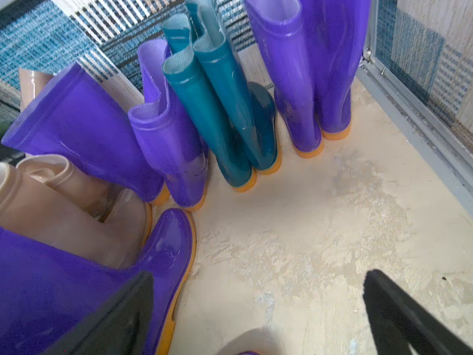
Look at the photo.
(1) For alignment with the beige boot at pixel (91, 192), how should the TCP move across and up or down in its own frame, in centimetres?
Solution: left 31 cm, then down 14 cm
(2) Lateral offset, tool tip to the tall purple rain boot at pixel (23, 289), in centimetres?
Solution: left 23 cm
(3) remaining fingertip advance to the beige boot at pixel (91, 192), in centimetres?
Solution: 27 cm
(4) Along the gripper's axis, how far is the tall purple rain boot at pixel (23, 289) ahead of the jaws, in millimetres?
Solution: 75 mm
